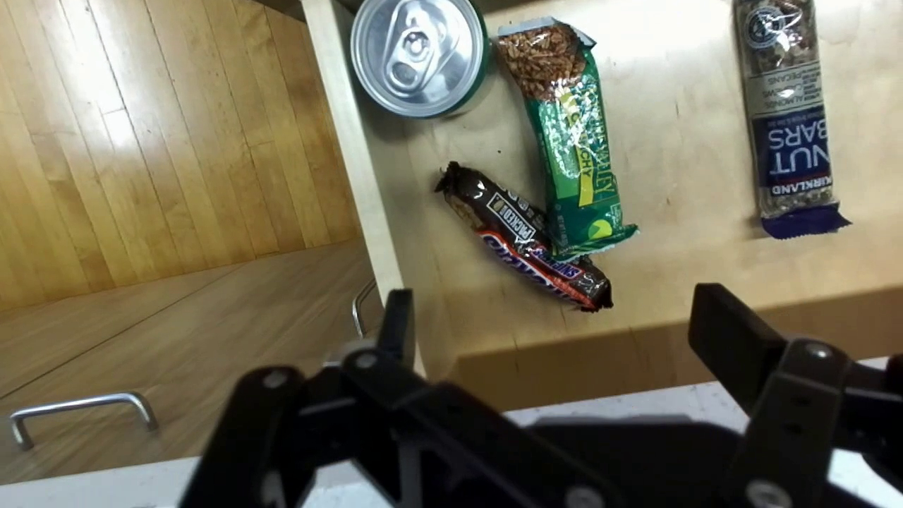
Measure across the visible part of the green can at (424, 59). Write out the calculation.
Physical size ≈ 5.5 cm
Endpoints: (352, 59), (485, 59)
Size in pixels = 485 - 352 = 133 px
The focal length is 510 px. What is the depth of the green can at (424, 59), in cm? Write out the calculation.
Distance from the camera = focal length * physical size / size in pixels = 510 * 5.5 / 133 = 21.1 cm
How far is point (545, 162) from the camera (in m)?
0.288
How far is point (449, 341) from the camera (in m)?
0.330
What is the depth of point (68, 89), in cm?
107.2
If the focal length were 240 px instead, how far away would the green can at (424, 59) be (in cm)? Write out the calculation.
Distance from the camera = focal length * physical size / size in pixels = 240 * 5.5 / 133 = 9.9 cm
